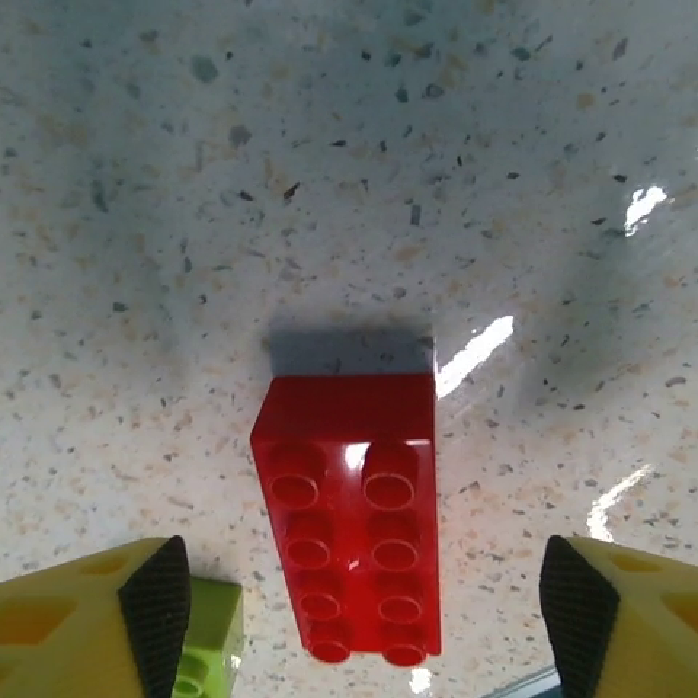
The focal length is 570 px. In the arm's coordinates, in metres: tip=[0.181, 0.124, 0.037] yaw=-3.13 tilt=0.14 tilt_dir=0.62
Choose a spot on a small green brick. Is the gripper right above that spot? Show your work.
Small green brick: at (210, 633)
Where the gripper would land: (371, 517)
Offset right in the picture ≈ -0.041 m
Offset up in the picture ≈ -0.053 m
Picture right, in the arm's axes = (cos(yaw), sin(yaw)) = (cos(-3.13), sin(-3.13)) = (-1.000, -0.012)
Picture up, in the arm's axes = (-sin(yaw), cos(yaw)) = (0.012, -1.000)
Move = offset right × picture right + offset up × picture up = -0.041 × (-1.000, -0.012) + (-0.053) × (0.012, -1.000) = (0.040, 0.053) m
New position = tip + move = (0.181, 0.124) + (0.040, 0.053) = (0.221, 0.177) m
Length of the move = √(0.040² + 0.053²) = 0.066 m
Lined up (within 0.02 m)? 0.066 ≥ 0.02, so no
